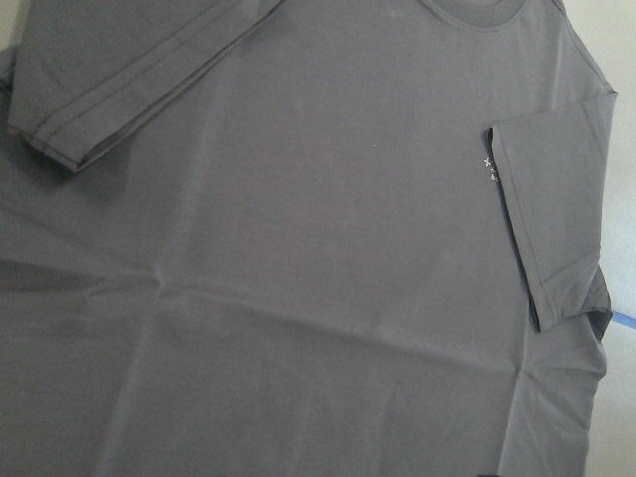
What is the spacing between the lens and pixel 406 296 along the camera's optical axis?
1.055 feet

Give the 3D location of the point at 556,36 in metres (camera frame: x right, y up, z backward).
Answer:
(0.222, 0.192, -0.431)

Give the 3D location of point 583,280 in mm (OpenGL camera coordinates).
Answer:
(232, -35, -404)

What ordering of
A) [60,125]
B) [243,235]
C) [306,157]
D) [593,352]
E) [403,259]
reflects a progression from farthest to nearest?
1. [593,352]
2. [403,259]
3. [306,157]
4. [243,235]
5. [60,125]

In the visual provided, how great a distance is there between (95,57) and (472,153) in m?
0.27

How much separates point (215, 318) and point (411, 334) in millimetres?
140

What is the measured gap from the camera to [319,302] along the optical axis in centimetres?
28.7

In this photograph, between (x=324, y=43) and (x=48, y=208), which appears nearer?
(x=48, y=208)

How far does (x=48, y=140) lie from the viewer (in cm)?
20.9

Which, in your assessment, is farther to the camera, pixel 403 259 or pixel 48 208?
pixel 403 259

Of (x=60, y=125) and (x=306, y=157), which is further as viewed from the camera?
(x=306, y=157)

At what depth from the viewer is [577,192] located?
0.42m

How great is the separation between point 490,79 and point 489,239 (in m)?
0.13

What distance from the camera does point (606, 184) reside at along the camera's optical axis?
456 mm

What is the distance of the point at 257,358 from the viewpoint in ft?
0.87

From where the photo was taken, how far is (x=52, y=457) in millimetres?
213

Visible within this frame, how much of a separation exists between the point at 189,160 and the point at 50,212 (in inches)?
2.88

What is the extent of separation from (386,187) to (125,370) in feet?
0.65

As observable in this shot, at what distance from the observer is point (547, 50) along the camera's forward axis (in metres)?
0.42

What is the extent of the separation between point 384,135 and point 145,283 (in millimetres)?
186

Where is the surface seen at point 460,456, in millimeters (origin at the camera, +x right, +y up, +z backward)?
(103, -156, -334)

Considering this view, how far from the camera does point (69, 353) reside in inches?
8.62

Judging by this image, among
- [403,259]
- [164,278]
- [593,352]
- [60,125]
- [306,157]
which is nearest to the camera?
[60,125]
